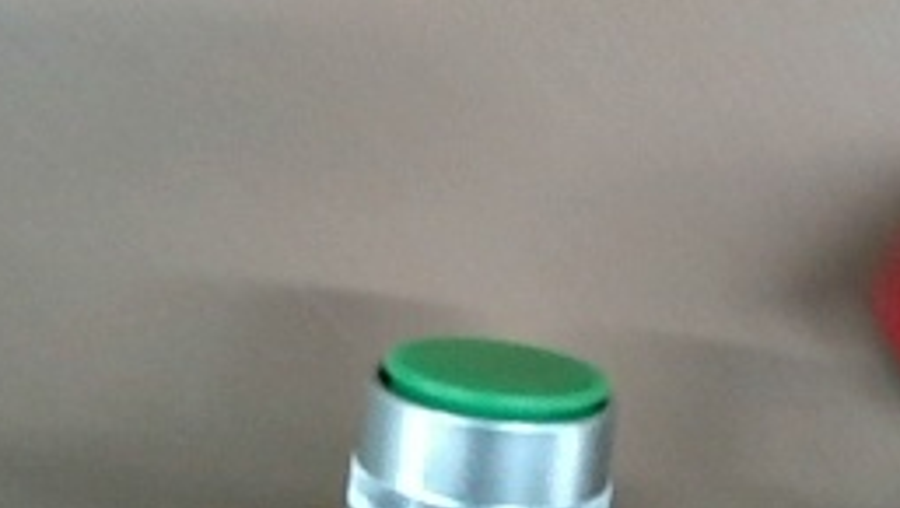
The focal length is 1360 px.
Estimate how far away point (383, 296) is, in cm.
19.1
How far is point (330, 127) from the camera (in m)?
0.190
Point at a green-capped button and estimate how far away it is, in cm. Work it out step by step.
Position in the image: (446, 373)
Edges: (383, 366), (608, 394)
Size in pixels = √((608 - 383)² + (394 - 366)²) = 227 px
True size ≈ 2.3 cm
Distance = focal length · true size / size in pixels = 1360 · 2.3 / 227 = 13.8 cm
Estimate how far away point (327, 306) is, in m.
0.192
